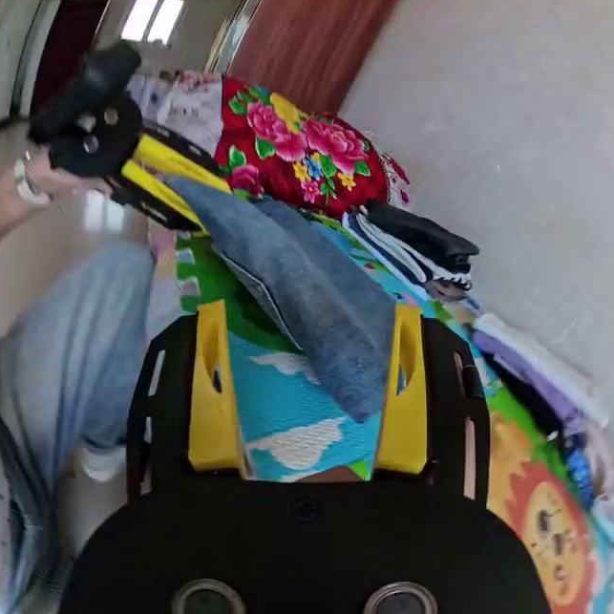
From where this photo was taken, how far away is the spot at (458, 508), in centimetres? No need to be exact.

4 cm

what is distance of the spot at (321, 497) to the camera
[centimetres] No need to be exact.

5 cm

Straight-line distance, the spot at (458, 508) to the spot at (321, 497), in centimetres? No need to be exact.

3 cm

What's the z-distance of the spot at (313, 498) from the camera, in centimetres? No need to be exact.

5 cm

Need depth of the spot at (294, 496) from the camera. [centimetres] No need to be exact.

5 cm

For this image, determine the depth of the spot at (167, 517). [centimetres] No need to be exact.

4 cm

